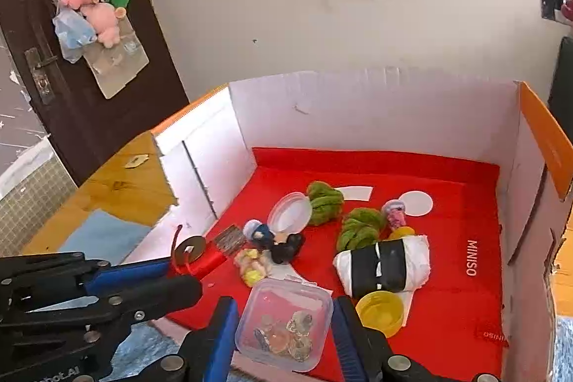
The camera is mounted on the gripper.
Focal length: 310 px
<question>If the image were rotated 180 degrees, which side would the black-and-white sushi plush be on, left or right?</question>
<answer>left</answer>
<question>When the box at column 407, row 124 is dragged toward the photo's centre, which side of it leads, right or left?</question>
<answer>left</answer>
